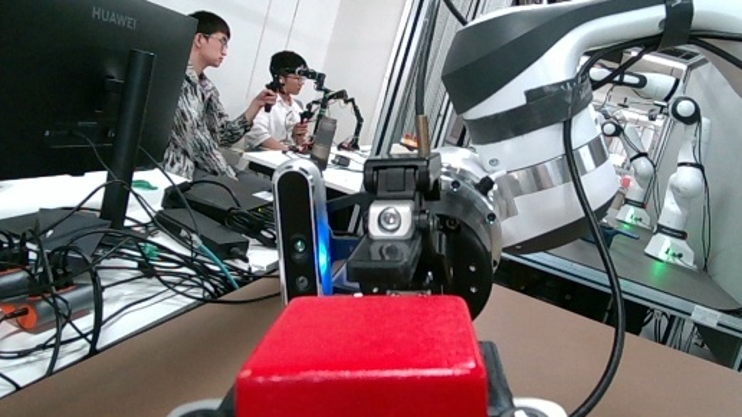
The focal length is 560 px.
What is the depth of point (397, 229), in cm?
32.3
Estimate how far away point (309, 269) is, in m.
0.306
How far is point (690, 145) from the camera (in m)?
2.615
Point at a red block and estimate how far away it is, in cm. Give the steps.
Pixel: (363, 390)
Edges: (236, 397), (486, 397)
Size in pixels = 486 - 236 = 250 px
True size ≈ 4.9 cm
Depth = focal length × true size / size in pixels = 560 × 4.9 / 250 = 11.0 cm
